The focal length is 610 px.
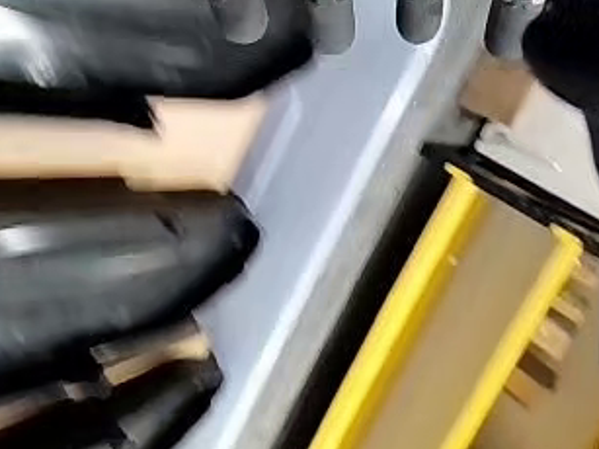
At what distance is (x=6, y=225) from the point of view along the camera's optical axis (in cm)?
29.5

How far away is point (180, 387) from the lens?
0.436 m

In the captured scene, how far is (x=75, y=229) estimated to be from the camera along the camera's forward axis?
12.57 inches

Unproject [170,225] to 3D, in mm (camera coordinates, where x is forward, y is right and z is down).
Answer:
(364, -73, 0)

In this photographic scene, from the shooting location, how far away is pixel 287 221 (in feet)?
1.390

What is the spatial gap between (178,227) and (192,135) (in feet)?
0.180

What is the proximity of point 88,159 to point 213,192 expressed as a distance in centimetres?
8.9

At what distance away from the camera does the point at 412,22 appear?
182 mm

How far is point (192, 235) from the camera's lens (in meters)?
0.382

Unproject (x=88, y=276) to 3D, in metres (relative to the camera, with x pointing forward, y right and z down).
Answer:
(0.346, -0.111, 0.026)

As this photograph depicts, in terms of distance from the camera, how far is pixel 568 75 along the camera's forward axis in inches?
2.80

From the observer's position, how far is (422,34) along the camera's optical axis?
0.615 feet

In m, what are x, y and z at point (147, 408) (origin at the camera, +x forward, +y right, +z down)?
(0.420, -0.095, 0.117)

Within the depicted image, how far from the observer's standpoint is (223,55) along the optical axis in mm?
342
